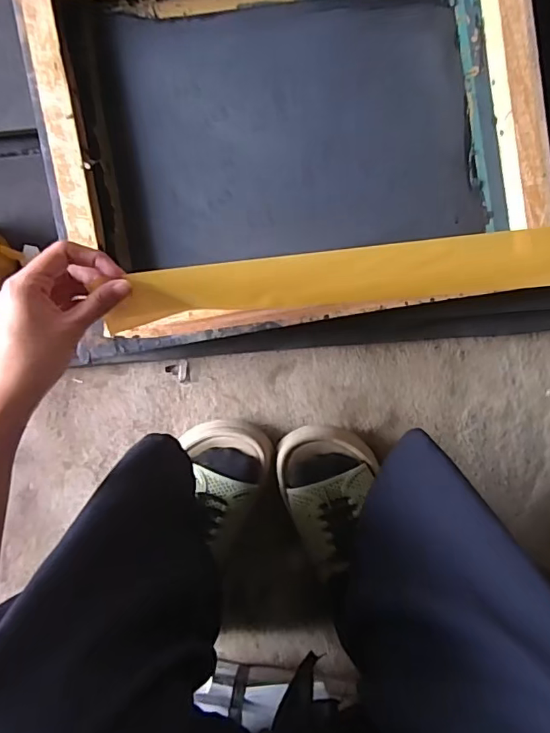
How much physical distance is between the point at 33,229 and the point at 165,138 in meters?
0.164

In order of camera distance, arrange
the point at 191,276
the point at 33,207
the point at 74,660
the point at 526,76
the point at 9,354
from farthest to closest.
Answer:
the point at 33,207 → the point at 526,76 → the point at 191,276 → the point at 9,354 → the point at 74,660

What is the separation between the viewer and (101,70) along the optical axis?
0.490 meters

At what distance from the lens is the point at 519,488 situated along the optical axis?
21.79 inches

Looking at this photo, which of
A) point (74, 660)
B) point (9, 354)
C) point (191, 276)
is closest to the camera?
point (74, 660)

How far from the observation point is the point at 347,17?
467 millimetres

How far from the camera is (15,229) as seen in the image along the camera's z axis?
0.518m

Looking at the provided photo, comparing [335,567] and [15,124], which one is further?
[15,124]

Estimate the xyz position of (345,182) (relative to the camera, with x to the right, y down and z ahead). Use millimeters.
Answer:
(71, -182, 489)

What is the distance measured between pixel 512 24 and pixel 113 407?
54.6 centimetres

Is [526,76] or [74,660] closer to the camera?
[74,660]

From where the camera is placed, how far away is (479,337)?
1.785ft

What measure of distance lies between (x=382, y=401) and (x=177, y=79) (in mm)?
381

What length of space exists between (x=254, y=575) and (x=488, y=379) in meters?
0.333

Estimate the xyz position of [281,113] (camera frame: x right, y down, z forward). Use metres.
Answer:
(0.008, -0.247, 0.485)

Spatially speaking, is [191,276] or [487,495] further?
[487,495]

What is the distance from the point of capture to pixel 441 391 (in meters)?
0.546

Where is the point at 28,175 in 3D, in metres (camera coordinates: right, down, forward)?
(-0.243, -0.191, 0.516)

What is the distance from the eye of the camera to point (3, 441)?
1.069 ft

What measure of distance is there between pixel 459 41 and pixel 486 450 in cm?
42.2

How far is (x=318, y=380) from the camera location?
55.3cm

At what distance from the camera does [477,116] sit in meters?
0.481

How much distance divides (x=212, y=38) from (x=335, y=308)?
0.930 feet
